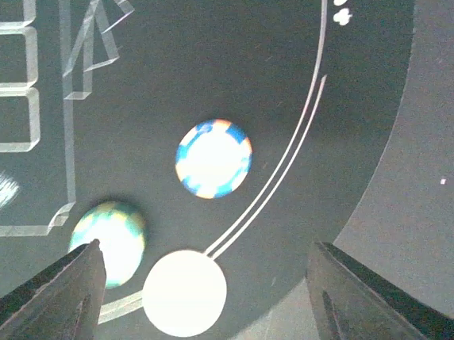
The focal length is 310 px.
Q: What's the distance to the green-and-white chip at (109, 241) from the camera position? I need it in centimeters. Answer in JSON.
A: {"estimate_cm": 16.7}
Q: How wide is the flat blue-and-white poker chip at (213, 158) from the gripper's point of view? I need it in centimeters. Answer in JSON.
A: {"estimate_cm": 4.0}
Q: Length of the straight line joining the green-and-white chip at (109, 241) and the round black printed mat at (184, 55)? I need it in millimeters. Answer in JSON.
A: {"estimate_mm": 112}
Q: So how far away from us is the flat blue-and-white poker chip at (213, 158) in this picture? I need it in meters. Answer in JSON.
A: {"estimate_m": 0.171}
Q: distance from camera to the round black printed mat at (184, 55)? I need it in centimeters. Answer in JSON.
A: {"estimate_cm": 17.8}
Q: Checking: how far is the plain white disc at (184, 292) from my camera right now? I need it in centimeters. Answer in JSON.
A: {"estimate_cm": 18.1}
